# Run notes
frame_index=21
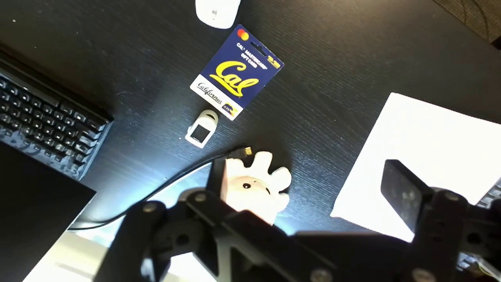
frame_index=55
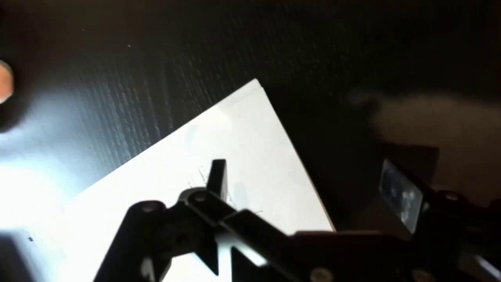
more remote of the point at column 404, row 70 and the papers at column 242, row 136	papers at column 242, row 136
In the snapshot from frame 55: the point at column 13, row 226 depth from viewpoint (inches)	13.2
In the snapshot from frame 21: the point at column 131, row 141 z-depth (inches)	21.4
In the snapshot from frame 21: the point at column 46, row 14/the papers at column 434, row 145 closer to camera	point at column 46, row 14
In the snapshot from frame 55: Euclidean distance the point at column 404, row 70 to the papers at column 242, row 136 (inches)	4.3
